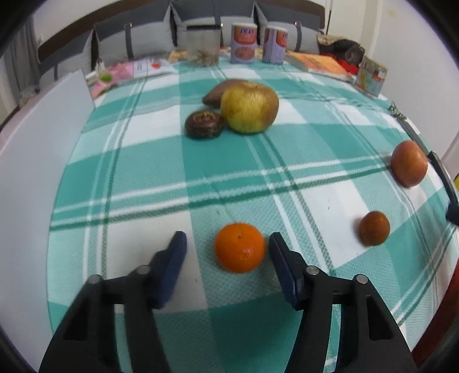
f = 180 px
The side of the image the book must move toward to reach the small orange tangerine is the left.
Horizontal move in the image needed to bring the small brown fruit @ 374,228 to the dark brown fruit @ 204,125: left.
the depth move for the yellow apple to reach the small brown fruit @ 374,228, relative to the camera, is closer
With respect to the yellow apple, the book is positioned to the right in the frame.
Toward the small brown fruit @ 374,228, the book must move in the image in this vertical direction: down.
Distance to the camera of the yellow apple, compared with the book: closer.
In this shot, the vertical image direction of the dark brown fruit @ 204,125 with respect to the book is down.
